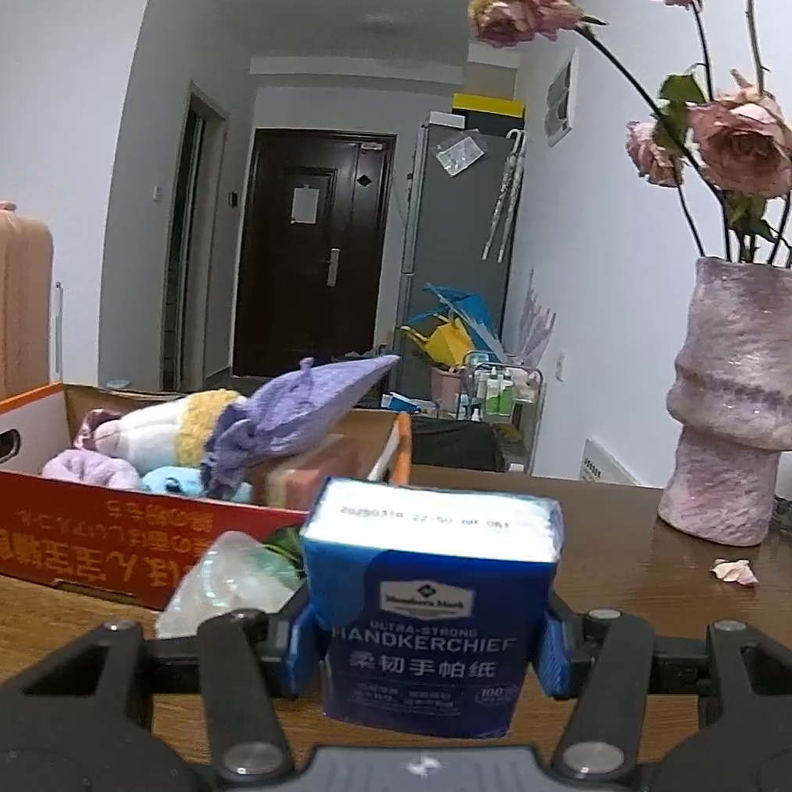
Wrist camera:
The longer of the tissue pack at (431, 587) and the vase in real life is the vase.
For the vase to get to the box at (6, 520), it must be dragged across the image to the left.
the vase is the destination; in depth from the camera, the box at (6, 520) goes farther
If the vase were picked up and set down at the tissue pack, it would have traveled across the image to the left.
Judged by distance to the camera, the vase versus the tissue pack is farther.
